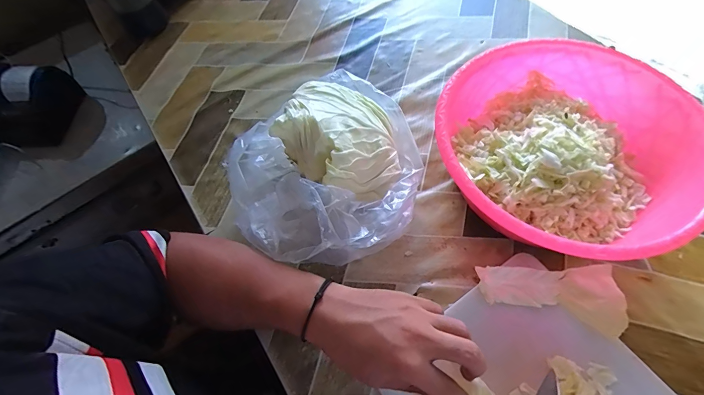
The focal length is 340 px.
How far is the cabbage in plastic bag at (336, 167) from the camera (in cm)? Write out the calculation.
Edges: (224, 164), (424, 165)
Real span ≈ 20.6 cm
Span in the image = sqrt((424 - 224)^2 + (165 - 164)^2) = 200 px
Depth = focal length * real span / span in the image = 340 * 20.6 / 200 = 35.0 cm
